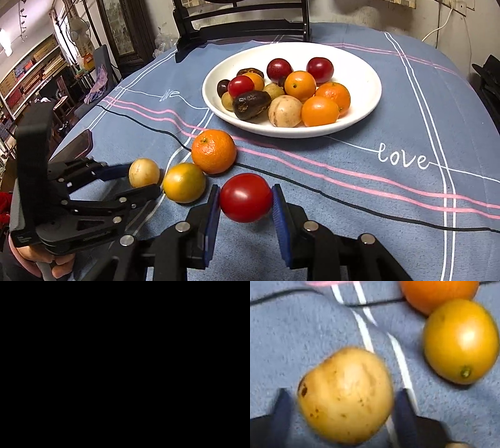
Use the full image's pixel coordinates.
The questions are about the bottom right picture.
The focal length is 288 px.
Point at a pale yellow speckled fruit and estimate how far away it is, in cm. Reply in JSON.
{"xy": [347, 394], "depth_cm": 9.9}
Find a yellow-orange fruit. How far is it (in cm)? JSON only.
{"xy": [461, 340], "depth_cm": 11.2}
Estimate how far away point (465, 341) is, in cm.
11.2
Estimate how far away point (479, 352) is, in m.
0.11
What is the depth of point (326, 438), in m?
0.10
